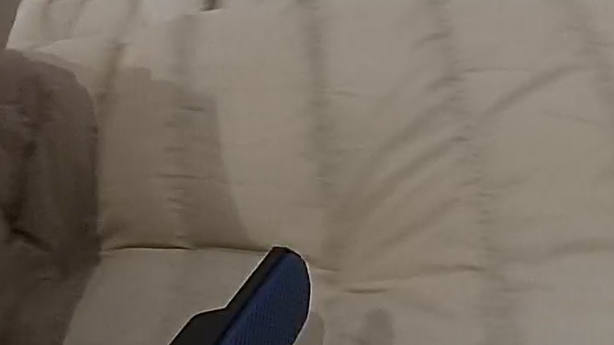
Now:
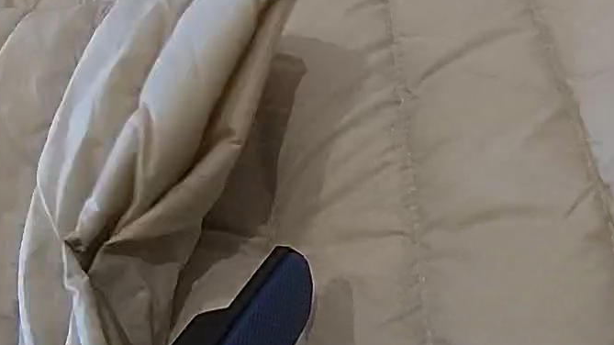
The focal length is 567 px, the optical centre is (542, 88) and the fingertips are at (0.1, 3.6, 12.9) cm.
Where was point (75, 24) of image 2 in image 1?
[121, 40]
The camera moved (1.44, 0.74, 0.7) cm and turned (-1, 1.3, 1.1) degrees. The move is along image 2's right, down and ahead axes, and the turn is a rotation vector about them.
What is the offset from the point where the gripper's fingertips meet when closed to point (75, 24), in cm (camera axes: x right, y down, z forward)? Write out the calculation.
Same point in image 1: (121, 40)
Lens distortion: too large to triangulate
Estimated depth ~ 18.2 cm
Right of the camera ~ -20.2 cm
Down from the camera ~ -2.8 cm
Offset = (right, down, depth) - fingertips = (-20.2, -2.8, 18.2) - (0.1, 3.6, 12.9) = (-20.3, -6.4, 5.3) cm
Between the fingers? no
